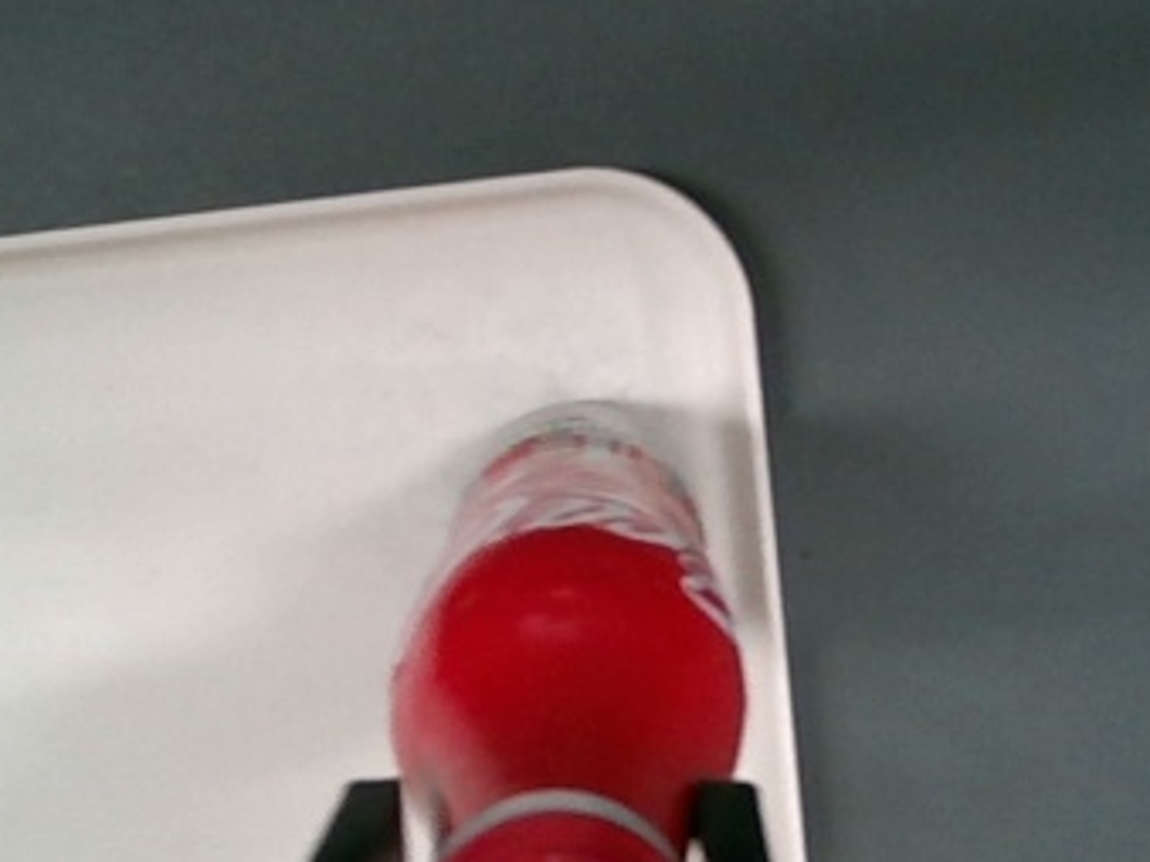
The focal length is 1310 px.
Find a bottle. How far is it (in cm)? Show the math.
Pixel: (568, 700)
Edge pixels: (408, 785), (693, 785)
Size in pixels = 693 - 408 = 285 px
Physical size ≈ 3.4 cm
Distance from the camera = focal length · physical size / size in pixels = 1310 · 3.4 / 285 = 15.6 cm
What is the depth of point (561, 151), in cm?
28.4
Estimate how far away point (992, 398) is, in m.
0.29
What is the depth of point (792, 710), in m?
0.30
